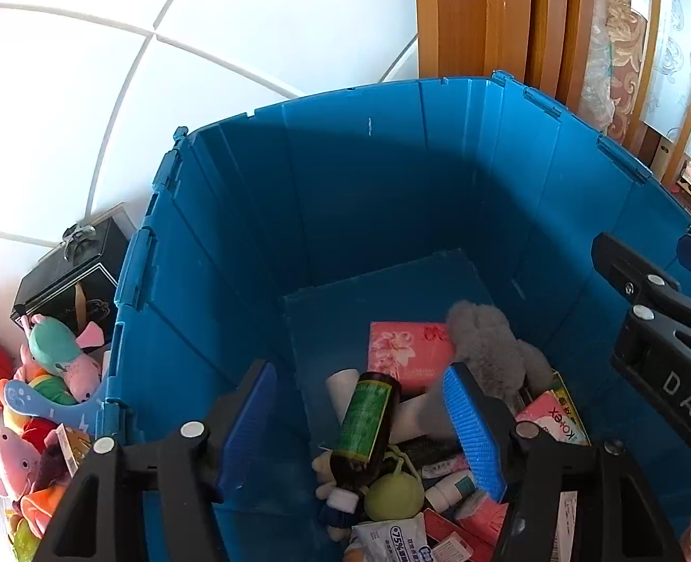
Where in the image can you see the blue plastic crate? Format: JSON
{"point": [358, 180]}
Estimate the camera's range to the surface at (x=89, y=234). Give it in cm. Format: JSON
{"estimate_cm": 40.8}
